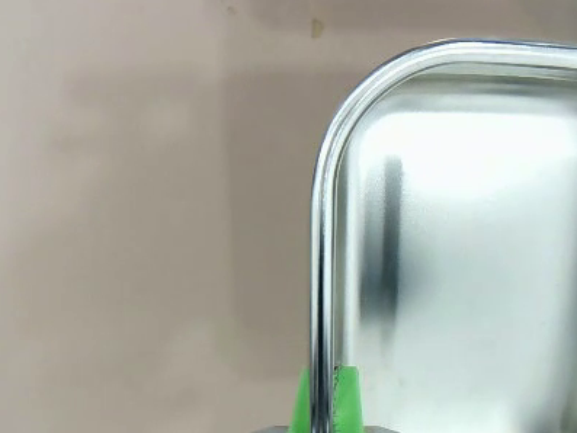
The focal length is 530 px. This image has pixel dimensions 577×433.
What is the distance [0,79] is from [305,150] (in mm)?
208

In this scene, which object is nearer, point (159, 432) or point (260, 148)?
point (260, 148)

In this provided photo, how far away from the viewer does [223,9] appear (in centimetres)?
31.1

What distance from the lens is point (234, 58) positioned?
316 millimetres

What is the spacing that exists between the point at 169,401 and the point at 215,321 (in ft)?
0.228

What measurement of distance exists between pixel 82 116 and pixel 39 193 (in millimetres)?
57

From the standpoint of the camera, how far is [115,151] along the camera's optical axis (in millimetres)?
319

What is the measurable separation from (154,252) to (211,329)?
63 millimetres

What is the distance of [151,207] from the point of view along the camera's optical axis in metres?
0.326

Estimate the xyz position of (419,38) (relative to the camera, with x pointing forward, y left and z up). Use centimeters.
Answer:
(32.3, -8.4, 11.7)

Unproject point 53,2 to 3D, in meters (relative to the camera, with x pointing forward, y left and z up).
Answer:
(0.300, 0.153, 0.141)

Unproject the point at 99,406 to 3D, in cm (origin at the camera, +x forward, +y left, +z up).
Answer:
(34.3, 13.6, -13.3)

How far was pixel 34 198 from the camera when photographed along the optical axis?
318mm

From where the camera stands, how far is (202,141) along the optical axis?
32.3cm

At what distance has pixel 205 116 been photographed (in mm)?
321

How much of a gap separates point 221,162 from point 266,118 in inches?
1.53

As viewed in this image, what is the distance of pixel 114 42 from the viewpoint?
0.308m

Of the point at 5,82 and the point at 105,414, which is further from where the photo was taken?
the point at 105,414

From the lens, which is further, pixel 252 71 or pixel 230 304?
pixel 230 304

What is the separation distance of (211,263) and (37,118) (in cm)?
14.9

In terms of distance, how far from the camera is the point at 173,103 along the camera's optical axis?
31.8 centimetres
